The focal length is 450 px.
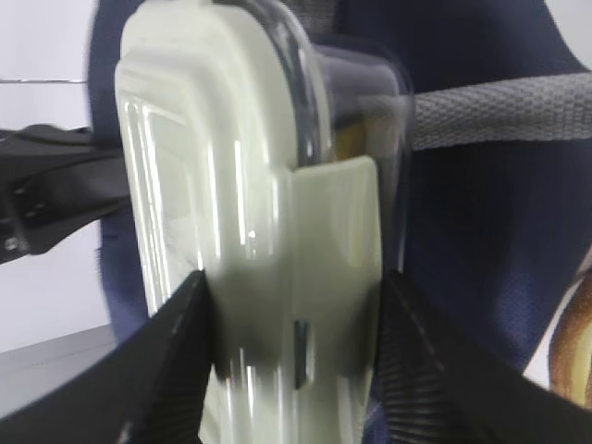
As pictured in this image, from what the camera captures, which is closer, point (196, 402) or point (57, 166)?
point (196, 402)

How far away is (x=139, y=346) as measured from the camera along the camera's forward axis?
82 millimetres

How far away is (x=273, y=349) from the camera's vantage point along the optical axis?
0.320ft

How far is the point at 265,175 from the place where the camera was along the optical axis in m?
0.087

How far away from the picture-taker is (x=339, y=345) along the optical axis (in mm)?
100

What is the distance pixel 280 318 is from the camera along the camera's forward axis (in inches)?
3.69

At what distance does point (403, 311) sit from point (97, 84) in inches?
7.12

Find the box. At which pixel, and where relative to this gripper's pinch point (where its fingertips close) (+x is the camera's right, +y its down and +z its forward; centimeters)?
[251, 185], offset (-0.8, -2.9, -3.1)

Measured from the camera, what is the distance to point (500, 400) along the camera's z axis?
0.065 metres

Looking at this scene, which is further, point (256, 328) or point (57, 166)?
point (57, 166)

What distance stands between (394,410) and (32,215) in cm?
19.8

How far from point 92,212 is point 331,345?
0.585ft

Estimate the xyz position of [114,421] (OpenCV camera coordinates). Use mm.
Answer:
(-24, 29, 60)

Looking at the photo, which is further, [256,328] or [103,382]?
[256,328]

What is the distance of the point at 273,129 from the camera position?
0.087m

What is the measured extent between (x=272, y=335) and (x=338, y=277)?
0.019m

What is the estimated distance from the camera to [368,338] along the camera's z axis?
10.7cm

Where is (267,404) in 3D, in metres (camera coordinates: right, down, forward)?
(-0.007, 0.045, 0.104)
